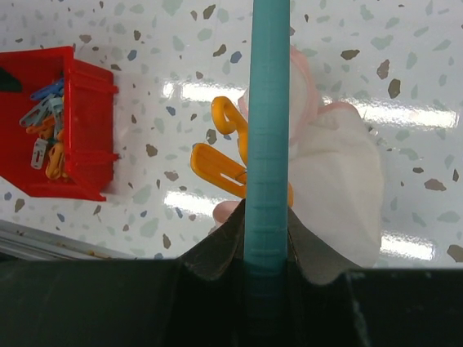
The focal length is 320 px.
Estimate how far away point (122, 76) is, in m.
0.424
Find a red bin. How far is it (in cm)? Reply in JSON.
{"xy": [90, 90], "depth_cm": 38.1}
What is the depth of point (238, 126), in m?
0.114
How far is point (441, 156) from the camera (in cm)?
32.9
